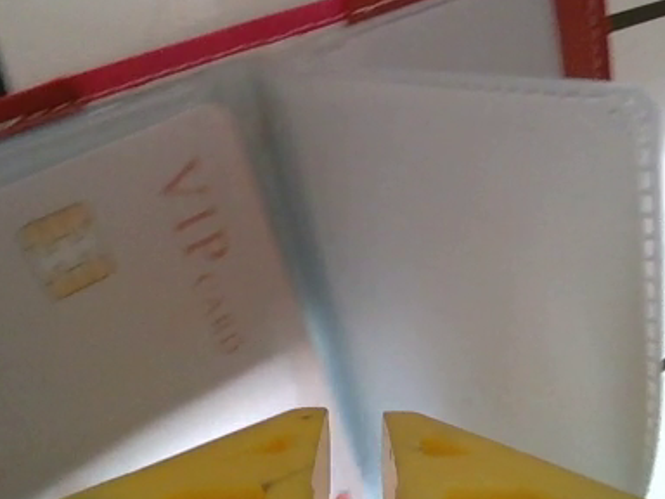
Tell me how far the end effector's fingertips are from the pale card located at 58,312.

4.5 cm

